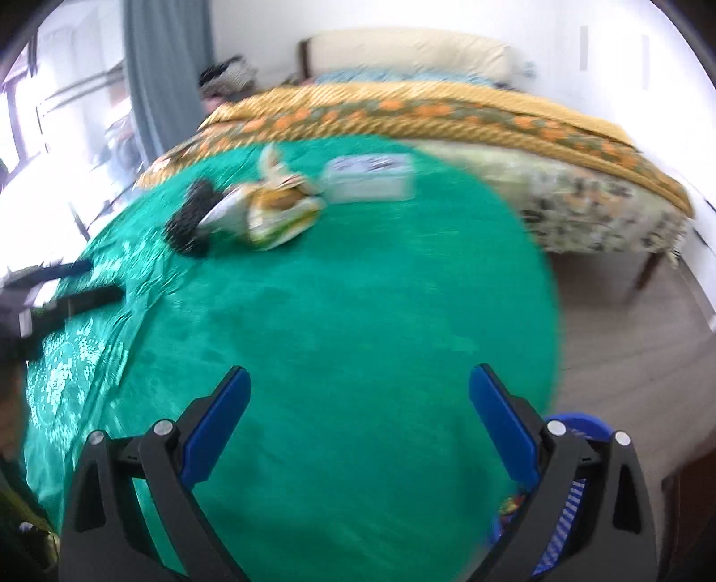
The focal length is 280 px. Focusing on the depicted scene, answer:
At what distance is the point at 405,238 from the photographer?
0.741 feet

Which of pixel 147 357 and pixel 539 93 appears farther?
pixel 539 93

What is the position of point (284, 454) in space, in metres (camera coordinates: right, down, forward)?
(-0.036, 0.079, 0.116)

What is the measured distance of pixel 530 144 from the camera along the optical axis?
44.2 cm

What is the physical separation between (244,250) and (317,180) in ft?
0.469

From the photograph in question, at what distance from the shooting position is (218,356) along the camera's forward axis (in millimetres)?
157

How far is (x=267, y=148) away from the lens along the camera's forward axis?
24.9 cm

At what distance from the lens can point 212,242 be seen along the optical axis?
24.6 centimetres

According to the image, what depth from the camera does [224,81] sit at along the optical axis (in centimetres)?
145.7

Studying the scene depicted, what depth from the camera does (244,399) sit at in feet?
0.345

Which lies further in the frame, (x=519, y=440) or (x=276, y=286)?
(x=276, y=286)

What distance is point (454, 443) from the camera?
115 millimetres

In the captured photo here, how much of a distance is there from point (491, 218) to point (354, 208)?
0.138 meters

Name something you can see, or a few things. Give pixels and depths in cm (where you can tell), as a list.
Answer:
- table (335, 314): 17.6 cm
- blue trash basket (577, 430)

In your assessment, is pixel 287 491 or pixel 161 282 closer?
pixel 287 491

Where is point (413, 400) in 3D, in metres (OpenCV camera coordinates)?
(0.029, 0.054, 0.133)

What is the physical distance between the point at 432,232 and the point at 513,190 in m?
0.416

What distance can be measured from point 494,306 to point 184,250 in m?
0.269
